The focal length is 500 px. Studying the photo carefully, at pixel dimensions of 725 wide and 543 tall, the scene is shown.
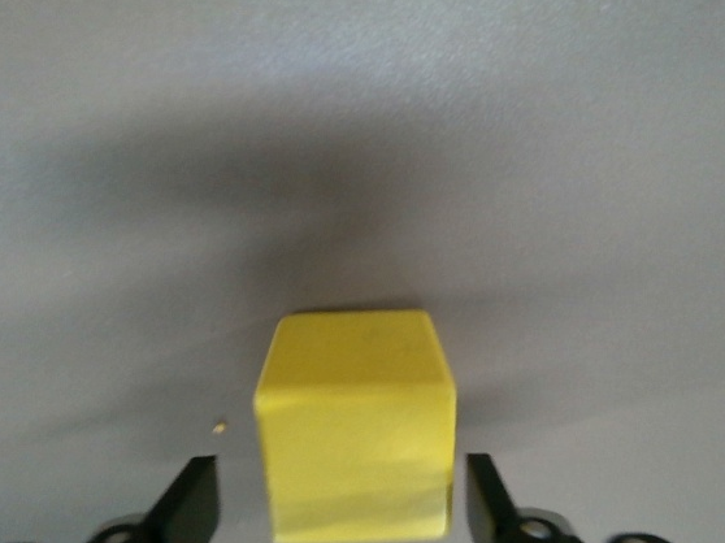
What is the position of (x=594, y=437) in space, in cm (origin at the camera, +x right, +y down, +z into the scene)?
(8.8, 6.3, 18.7)

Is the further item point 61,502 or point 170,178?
point 61,502

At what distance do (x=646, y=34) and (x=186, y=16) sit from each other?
0.130 metres

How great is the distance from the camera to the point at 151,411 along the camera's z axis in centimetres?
17.8

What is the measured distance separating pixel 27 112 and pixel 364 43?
0.098 m

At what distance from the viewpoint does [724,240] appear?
0.163 m

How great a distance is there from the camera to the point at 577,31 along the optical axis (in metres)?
0.143

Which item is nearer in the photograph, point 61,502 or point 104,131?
point 104,131

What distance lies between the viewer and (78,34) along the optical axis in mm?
141

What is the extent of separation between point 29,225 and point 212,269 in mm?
57

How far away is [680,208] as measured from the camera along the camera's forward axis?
0.160 meters

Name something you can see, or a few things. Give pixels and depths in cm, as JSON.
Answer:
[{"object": "block", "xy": [356, 426], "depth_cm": 12.7}]

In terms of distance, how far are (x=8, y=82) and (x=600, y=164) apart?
6.88 inches

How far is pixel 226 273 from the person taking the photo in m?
0.163

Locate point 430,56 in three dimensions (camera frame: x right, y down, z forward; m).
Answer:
(0.020, -0.061, 0.144)

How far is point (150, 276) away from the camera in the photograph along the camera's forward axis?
16.3 centimetres

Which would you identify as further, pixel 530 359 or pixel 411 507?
pixel 530 359

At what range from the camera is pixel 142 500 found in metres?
0.191
